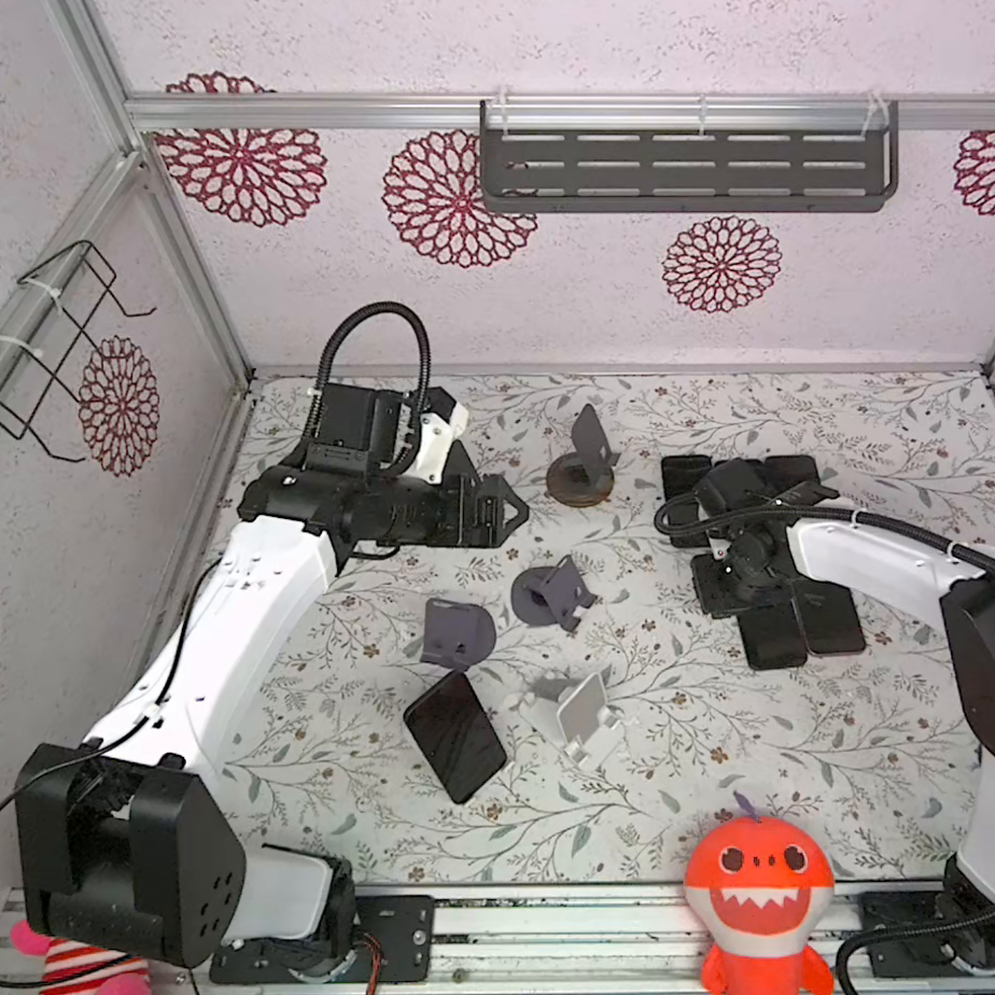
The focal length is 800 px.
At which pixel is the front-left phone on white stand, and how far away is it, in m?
(453, 733), 1.041 m
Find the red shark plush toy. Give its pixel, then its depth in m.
(760, 885), 0.707 m
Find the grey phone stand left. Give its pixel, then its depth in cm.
(459, 636), 90.6 cm
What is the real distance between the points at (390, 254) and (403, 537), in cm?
55.8
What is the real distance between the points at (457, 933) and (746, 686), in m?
0.393
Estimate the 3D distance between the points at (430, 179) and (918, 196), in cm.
64.4
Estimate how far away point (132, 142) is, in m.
0.953
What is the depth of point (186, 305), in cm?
113.6
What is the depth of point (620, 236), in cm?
111.3
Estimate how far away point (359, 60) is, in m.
0.918
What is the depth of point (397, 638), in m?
0.956
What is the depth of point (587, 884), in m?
0.792
